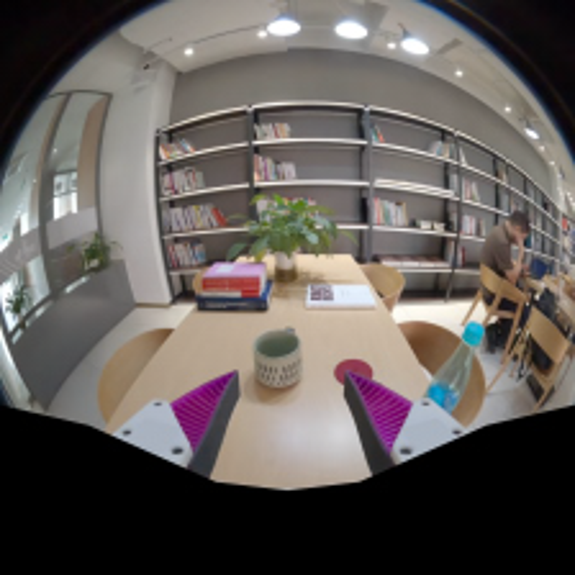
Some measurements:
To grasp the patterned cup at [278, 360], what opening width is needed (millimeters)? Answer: 86 mm.
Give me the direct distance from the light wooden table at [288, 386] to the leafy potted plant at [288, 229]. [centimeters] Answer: 53.2 cm.
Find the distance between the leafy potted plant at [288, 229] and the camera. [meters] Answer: 0.775 m.
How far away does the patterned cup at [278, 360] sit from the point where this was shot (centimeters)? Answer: 38.9 cm.
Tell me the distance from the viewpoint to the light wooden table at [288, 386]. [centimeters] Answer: 43.1 cm.
